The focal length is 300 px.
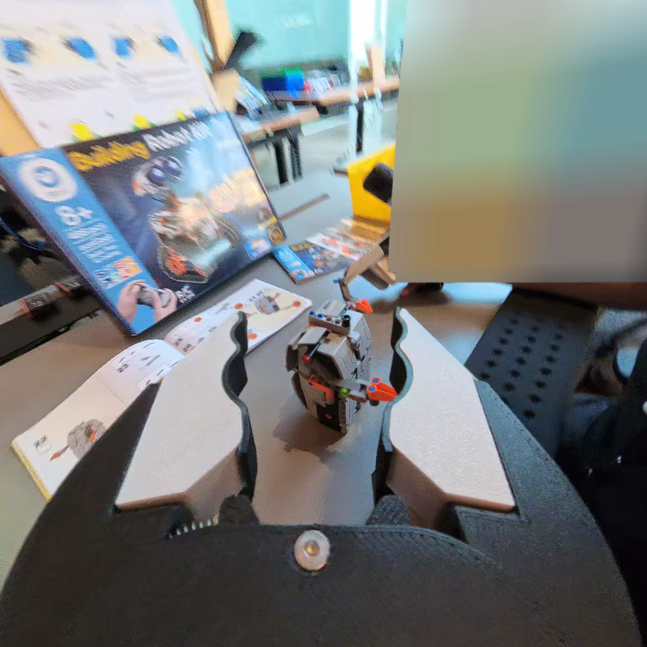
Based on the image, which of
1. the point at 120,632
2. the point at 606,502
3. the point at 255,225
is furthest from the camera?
the point at 255,225

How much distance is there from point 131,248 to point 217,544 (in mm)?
447

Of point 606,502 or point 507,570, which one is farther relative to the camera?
point 606,502

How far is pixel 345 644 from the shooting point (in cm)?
3.9

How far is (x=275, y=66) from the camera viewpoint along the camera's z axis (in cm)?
464.1

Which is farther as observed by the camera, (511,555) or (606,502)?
(606,502)

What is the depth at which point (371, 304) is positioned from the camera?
46.0 cm

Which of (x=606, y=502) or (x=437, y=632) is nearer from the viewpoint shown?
(x=437, y=632)

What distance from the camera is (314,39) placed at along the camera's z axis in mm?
4955

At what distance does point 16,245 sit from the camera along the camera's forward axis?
1.986 metres

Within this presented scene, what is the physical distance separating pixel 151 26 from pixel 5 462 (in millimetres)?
622

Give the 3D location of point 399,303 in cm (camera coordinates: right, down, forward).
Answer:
(11.3, -3.0, 45.7)

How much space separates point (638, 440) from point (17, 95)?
2.362 ft

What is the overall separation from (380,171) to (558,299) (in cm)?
29.4

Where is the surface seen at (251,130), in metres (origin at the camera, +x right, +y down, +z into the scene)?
(-0.435, -1.158, 1.886)

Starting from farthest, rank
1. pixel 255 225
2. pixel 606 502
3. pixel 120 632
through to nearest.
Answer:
pixel 255 225 → pixel 606 502 → pixel 120 632

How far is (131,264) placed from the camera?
40.2cm

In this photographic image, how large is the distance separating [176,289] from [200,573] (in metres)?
0.451

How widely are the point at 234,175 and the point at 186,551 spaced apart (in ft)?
1.816

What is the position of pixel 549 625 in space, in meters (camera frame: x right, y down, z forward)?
(0.032, 0.042, 0.041)

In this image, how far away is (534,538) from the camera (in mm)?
53

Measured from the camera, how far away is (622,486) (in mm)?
225

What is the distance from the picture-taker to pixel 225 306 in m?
0.475
